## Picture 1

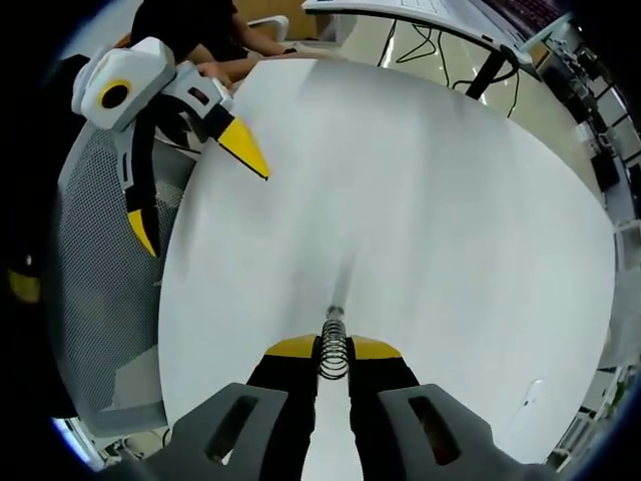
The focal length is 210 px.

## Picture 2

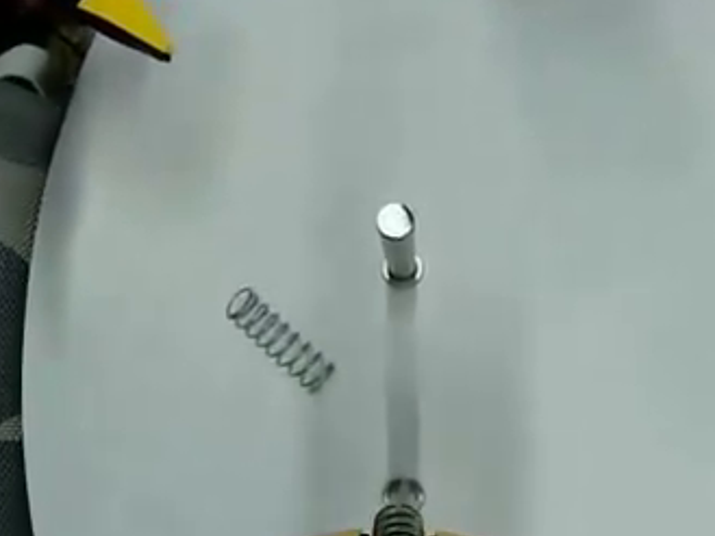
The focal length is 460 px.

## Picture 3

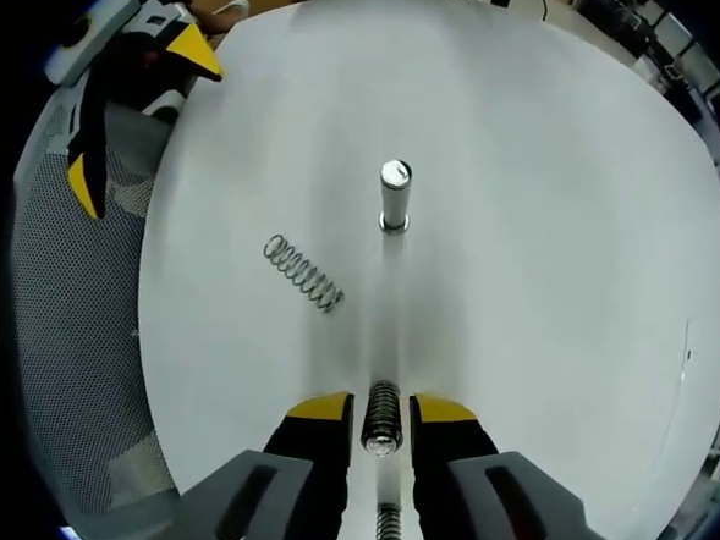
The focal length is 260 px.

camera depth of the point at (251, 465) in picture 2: 0.182 metres
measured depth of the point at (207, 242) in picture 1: 0.212 metres
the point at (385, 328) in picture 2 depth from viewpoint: 0.191 metres
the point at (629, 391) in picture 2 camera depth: 0.170 metres
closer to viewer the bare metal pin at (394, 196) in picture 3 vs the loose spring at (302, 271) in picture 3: The bare metal pin
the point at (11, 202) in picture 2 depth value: 0.240 metres
